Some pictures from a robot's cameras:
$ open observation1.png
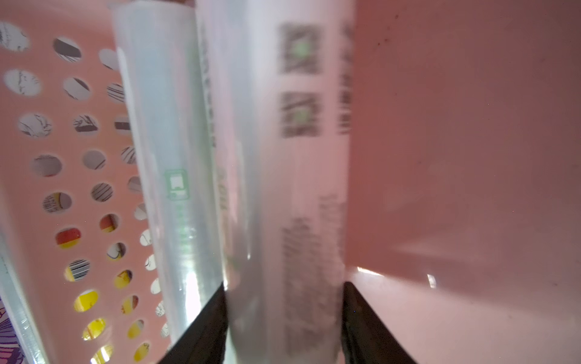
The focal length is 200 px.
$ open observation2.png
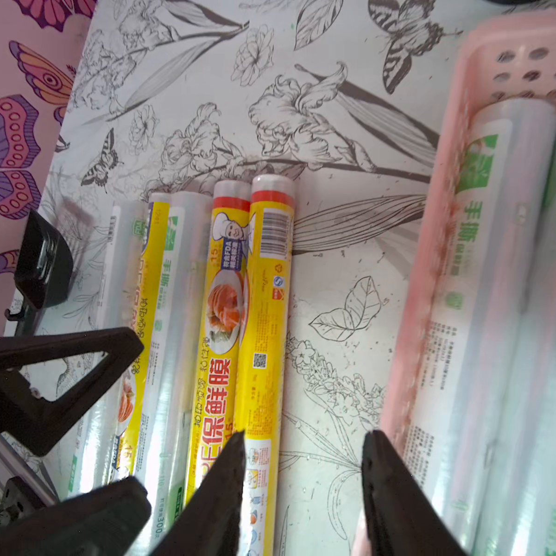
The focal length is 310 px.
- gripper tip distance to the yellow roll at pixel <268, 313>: 16.1 cm.
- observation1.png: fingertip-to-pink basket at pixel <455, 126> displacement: 6.6 cm to the right / 6.9 cm up / 1.8 cm forward.
